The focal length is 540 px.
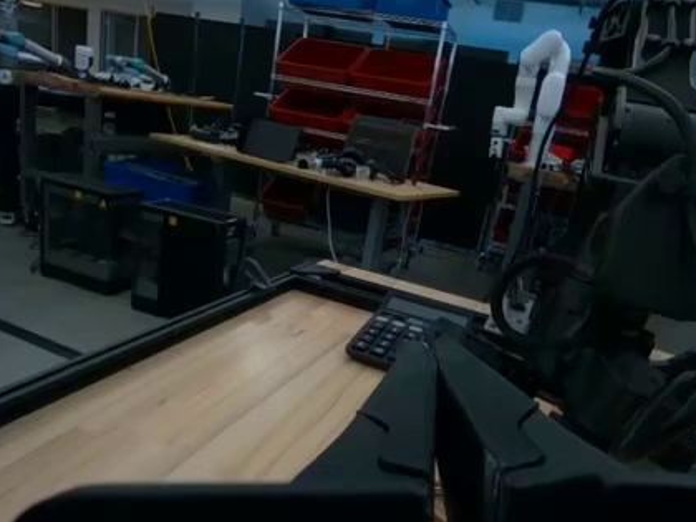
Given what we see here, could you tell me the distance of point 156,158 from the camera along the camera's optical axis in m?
3.783

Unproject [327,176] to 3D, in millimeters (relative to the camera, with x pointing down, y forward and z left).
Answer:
(-432, 2779, 103)

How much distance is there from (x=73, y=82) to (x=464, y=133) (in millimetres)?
2443

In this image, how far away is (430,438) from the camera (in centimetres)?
6.7

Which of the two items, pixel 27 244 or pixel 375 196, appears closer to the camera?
pixel 375 196

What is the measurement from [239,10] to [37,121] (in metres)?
1.711

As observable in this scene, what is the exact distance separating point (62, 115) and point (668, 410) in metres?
4.246

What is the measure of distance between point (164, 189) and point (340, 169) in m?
1.196

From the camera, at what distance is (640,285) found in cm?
25.5

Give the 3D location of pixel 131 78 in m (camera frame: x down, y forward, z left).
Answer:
(-1.227, 3.702, 1.454)

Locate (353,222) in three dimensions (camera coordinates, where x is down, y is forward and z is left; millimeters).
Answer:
(-244, 3485, -41)

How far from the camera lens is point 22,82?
3.457 meters

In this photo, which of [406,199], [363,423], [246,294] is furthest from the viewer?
[406,199]

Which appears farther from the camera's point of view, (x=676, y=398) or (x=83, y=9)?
(x=83, y=9)

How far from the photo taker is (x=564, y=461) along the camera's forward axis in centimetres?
5.8

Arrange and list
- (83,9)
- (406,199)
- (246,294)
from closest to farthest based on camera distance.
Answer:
(246,294) → (406,199) → (83,9)

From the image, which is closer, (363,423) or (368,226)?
(363,423)

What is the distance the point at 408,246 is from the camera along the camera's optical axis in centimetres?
350.6

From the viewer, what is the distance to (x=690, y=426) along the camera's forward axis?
9.96 inches

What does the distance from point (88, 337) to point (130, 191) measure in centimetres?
86.0

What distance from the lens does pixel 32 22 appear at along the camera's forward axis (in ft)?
14.365

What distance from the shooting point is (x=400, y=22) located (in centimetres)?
362.2

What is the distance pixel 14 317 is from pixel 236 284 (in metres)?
0.976
